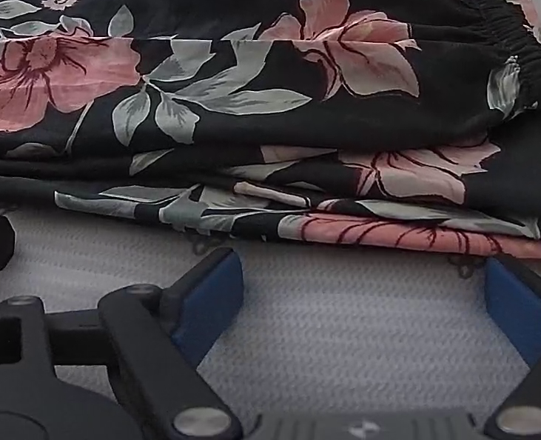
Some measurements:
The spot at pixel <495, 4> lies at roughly 0.23 metres from the camera.
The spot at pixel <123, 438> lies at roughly 0.06 metres from the camera.
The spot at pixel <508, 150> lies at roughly 0.19 metres from the camera.
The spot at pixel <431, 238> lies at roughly 0.16 metres from the camera.
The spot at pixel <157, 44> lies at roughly 0.23 metres from the camera.
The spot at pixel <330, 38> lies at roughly 0.23 metres from the camera.
